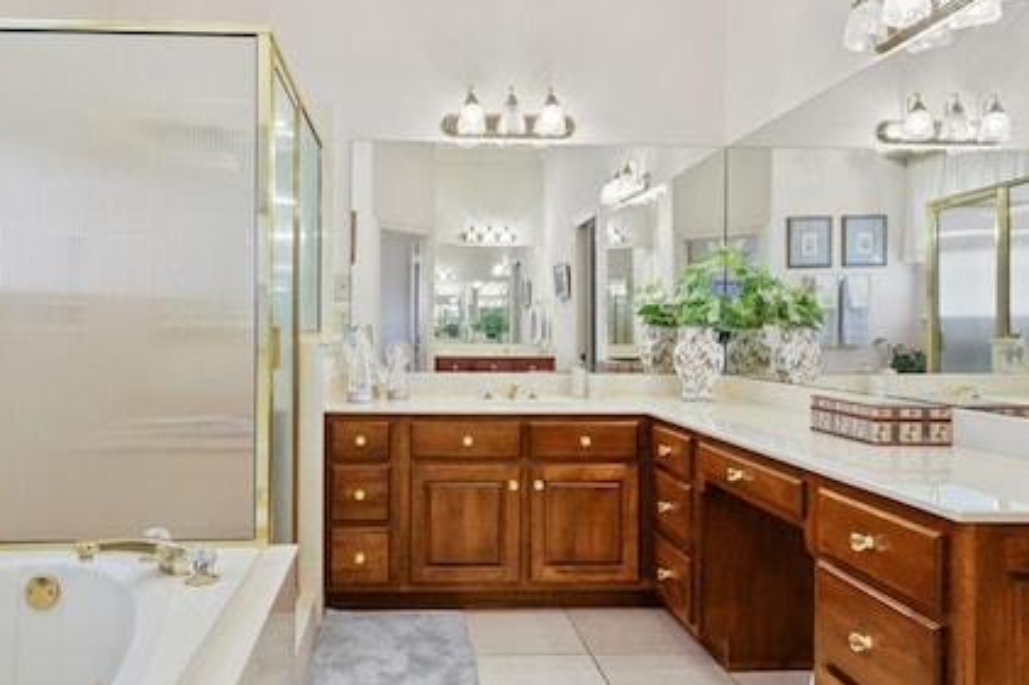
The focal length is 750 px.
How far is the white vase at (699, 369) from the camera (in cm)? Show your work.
Edges: (699, 327), (699, 402)
Real size ≈ 32.0 cm
Apparent size = 402 − 327 = 75 px
Distance = focal length × real size ÷ apparent size = 750 × 32.0 ÷ 75 = 320.0 cm
